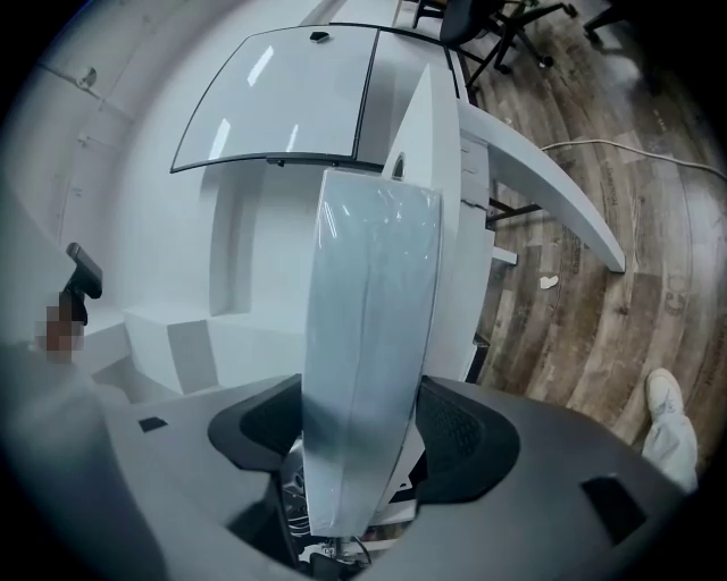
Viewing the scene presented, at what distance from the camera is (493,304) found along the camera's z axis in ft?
2.769

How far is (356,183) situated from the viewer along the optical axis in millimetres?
61

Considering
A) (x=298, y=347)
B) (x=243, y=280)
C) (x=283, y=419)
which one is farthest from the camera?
(x=243, y=280)

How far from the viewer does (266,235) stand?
805 millimetres

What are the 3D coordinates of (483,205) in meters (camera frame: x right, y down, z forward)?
(0.107, -0.077, 0.124)

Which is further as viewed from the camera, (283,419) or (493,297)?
(493,297)

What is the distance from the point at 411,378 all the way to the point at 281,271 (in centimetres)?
90.4

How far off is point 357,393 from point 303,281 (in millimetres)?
854

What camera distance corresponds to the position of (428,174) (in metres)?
0.094

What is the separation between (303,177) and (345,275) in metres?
0.973

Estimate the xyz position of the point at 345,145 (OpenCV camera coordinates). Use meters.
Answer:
(-0.059, -0.528, 0.503)

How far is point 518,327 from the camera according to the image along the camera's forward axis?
66.2cm

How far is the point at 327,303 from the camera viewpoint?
0.214 feet

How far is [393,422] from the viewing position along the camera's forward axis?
71mm

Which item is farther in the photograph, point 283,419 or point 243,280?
point 243,280

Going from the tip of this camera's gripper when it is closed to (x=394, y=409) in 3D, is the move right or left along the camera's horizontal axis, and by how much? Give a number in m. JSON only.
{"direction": "right", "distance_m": 0.022}

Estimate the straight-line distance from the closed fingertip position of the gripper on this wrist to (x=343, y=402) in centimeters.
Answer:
3.8

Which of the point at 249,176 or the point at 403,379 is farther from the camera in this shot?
the point at 249,176

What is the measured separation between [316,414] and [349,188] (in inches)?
3.95

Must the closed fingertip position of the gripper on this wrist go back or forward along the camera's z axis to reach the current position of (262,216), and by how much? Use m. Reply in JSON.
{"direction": "forward", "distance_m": 0.679}

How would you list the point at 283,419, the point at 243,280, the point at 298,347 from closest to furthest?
the point at 283,419 < the point at 298,347 < the point at 243,280

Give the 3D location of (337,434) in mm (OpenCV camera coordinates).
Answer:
(-12, 70, 71)

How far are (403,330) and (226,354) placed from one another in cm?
100.2

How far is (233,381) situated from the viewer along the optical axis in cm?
74.1

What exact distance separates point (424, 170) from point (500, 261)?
100.8 cm

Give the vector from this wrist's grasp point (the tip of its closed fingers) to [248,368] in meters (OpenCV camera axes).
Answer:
(-0.569, 0.328, 0.626)

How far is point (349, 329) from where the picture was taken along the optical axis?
66 millimetres
